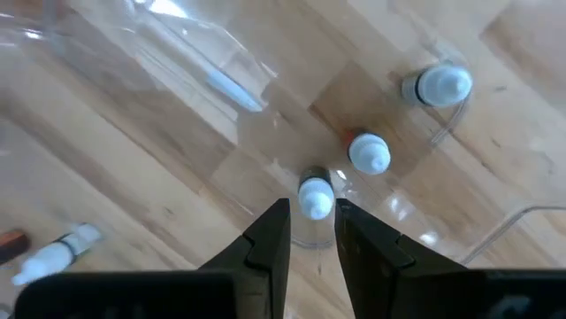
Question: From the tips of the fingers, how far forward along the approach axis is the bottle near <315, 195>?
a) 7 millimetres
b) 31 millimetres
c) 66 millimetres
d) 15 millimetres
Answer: b)

